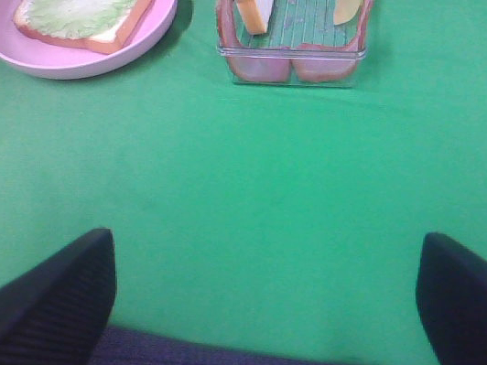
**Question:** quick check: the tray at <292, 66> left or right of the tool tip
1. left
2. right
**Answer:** 2

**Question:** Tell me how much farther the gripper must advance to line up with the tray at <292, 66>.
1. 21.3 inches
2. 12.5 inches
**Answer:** 2

